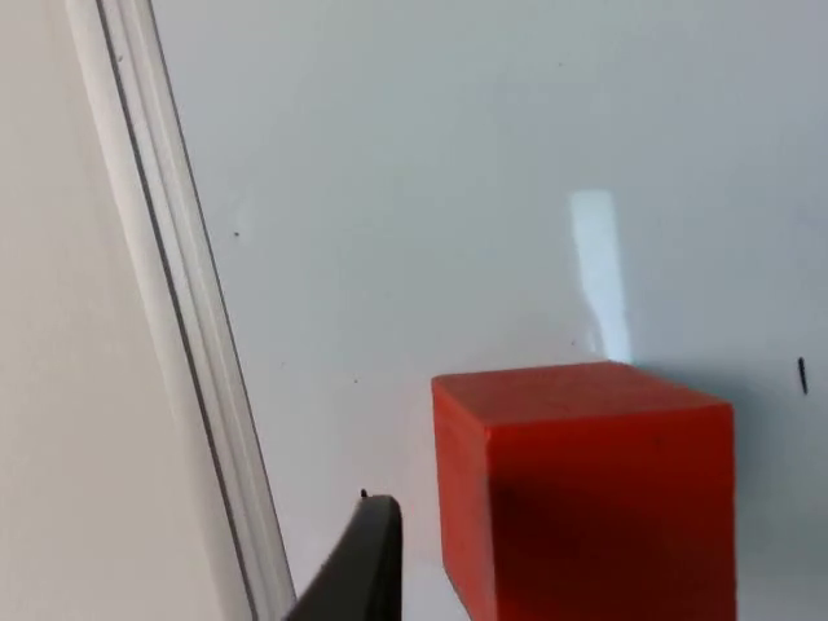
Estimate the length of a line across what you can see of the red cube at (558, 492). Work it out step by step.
True size ≈ 6.8 cm
Edges: (439, 494), (734, 490)
Apparent size = √((734 - 439)² + (494 - 490)²) = 295 px
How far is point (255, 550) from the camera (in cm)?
19.4
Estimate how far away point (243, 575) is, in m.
0.194
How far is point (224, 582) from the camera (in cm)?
19.3
